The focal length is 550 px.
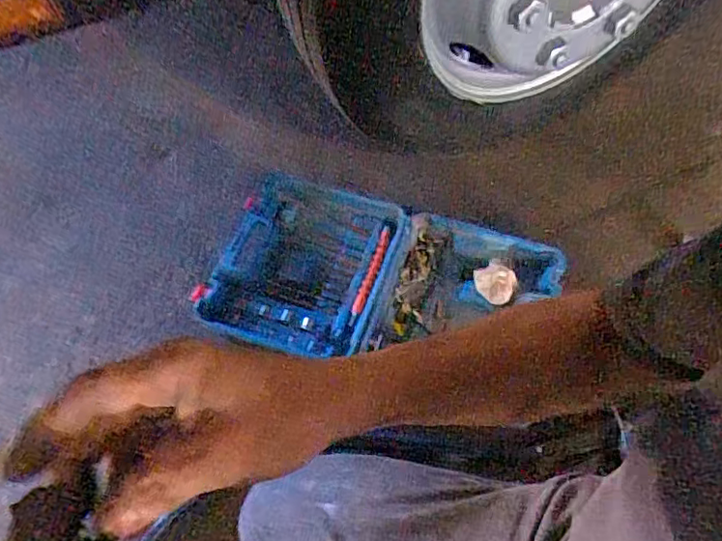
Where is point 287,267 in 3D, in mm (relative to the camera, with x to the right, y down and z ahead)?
(-113, -5, 850)

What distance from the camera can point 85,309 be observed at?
82.8cm

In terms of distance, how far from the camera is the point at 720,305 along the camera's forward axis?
11.84 inches

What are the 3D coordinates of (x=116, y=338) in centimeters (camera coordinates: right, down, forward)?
(-36.2, 10.1, 82.3)

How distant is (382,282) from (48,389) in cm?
50.3

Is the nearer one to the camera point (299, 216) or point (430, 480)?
point (430, 480)

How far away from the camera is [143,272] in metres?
0.834

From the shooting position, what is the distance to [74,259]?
85.8cm

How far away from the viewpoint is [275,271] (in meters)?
0.844

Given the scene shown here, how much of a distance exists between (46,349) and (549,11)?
83.7 cm

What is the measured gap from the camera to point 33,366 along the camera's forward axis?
2.644ft

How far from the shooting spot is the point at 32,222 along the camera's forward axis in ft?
2.821

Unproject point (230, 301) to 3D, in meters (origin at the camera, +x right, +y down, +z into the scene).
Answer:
(-0.191, 0.046, 0.810)

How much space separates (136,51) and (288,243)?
333mm

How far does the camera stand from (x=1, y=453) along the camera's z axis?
74.2 centimetres

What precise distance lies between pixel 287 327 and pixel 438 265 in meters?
0.250

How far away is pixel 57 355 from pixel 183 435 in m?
0.686

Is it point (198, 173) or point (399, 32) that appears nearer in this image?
point (399, 32)

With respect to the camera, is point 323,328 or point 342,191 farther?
point 342,191

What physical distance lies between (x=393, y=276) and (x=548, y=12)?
40.9 centimetres

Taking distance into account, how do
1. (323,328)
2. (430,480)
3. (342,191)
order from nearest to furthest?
(430,480), (323,328), (342,191)

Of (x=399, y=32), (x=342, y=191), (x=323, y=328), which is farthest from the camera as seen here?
(x=342, y=191)

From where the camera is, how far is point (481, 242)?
856mm
